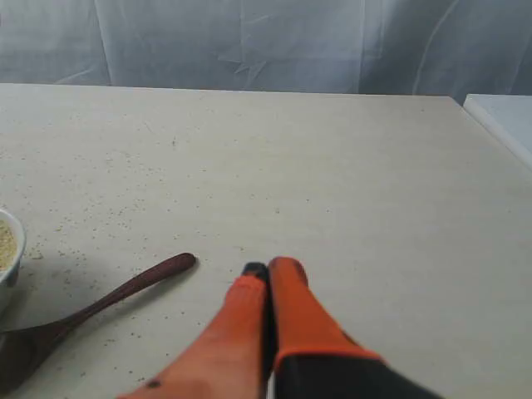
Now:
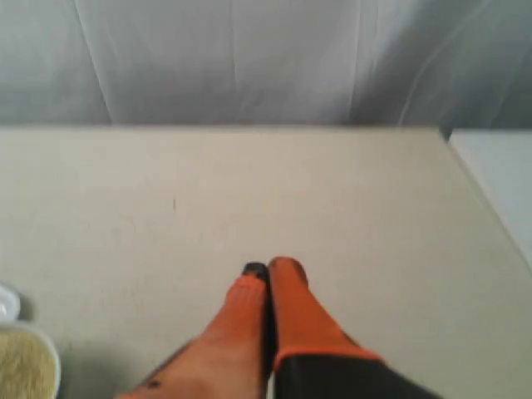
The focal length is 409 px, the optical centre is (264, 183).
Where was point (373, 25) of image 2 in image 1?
out of view
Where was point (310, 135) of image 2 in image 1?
[319, 98]
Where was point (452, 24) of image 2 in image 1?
out of view
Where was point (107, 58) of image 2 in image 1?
[114, 27]
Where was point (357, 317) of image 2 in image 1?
[379, 229]
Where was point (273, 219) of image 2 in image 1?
[282, 152]
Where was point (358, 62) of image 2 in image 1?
[366, 33]
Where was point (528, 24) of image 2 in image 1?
out of view
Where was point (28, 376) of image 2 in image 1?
out of view
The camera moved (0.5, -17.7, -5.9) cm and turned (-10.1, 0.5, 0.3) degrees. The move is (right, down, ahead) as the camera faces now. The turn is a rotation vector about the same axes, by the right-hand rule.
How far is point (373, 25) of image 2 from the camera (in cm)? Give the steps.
In image 1: out of view, so can't triangulate
Estimated depth ≈ 69.6 cm
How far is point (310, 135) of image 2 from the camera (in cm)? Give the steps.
In image 1: (319, 98)
Lens distortion: small
Without the rotation = (319, 98) rotated by (10.1, -0.5, -0.3) degrees = (318, 19)
Shift in y = 19 − 135 = -116 px
Pixels from centre = 19 − 183 = -164 px
Depth = (focal length × move down − pixels from centre × move ahead) ÷ shift = (409 × (-17.7) − (-164) × (-5.9)) ÷ (-116) = (-7239.3 − 967.6) ÷ (-116) = -8206.9 ÷ (-116) = 70.7 cm
